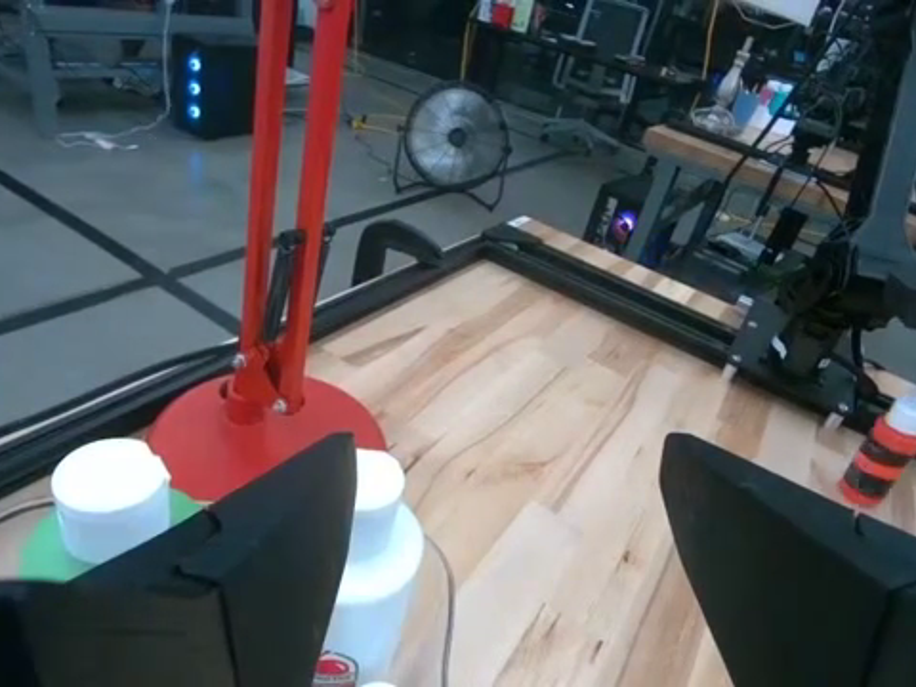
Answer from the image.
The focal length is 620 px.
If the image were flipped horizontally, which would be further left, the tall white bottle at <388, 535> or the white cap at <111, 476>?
The tall white bottle.
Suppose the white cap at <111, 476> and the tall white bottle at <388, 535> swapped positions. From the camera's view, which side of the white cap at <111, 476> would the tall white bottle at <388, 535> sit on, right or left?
Left.
